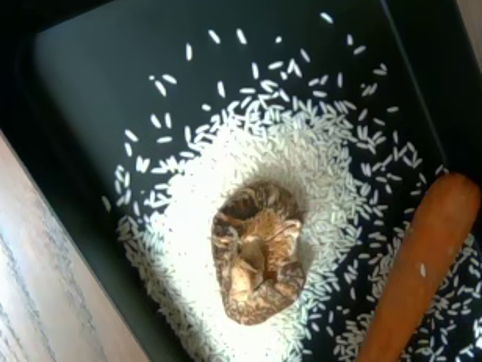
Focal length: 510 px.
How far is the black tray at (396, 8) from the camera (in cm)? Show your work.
True size ≈ 19.6 cm
Opposite edges: (107, 290), (471, 52)
Size in pixels = √((471 - 107)² + (290 - 52)²) = 435 px
Depth = focal length × true size / size in pixels = 510 × 19.6 / 435 = 23.0 cm
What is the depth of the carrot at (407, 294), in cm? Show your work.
True size ≈ 2.4 cm
Opposite edges: (386, 284), (428, 305)
Size in pixels = √((428 - 386)² + (305 - 284)²) = 47 px
Depth = focal length × true size / size in pixels = 510 × 2.4 / 47 = 26.0 cm
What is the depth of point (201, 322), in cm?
24.7
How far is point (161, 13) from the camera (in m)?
0.219
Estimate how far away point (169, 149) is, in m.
0.229
